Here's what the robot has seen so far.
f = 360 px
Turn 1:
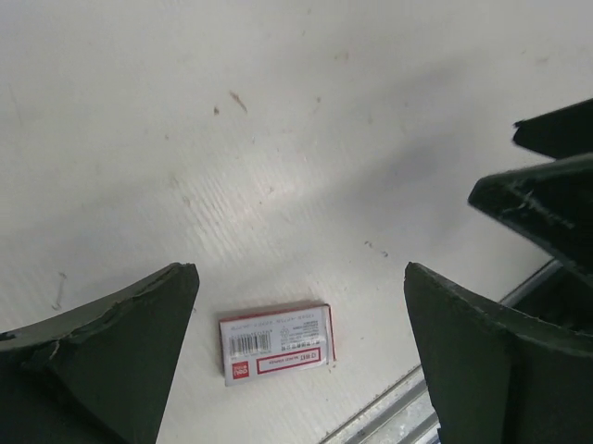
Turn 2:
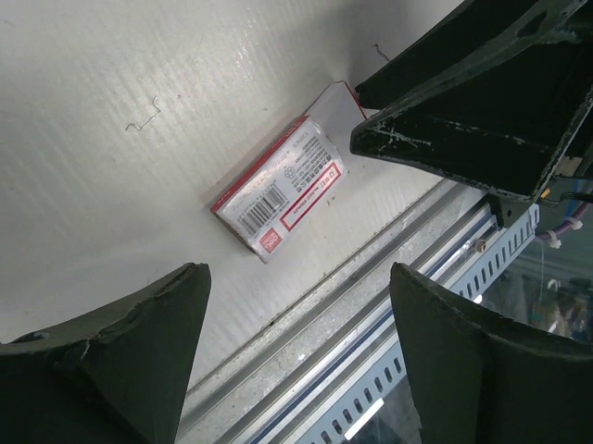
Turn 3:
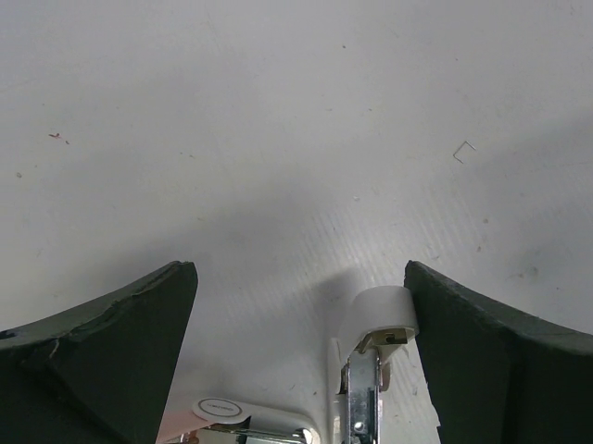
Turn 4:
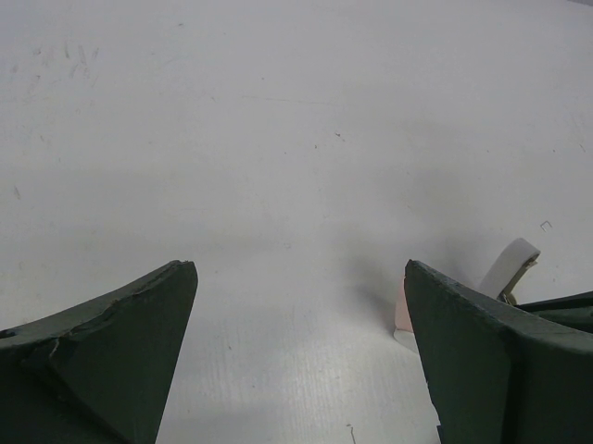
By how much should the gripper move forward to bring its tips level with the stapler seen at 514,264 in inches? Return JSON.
{"value_in": 2.2}
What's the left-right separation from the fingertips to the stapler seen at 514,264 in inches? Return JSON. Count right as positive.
{"right_in": 5.8}
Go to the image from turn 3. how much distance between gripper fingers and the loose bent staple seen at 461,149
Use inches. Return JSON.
{"value_in": 5.1}
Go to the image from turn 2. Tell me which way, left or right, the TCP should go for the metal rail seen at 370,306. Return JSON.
{"value": "right"}
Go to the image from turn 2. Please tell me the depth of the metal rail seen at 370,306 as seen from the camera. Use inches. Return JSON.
{"value_in": 10.1}
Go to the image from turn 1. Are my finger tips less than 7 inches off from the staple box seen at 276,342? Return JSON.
{"value": true}
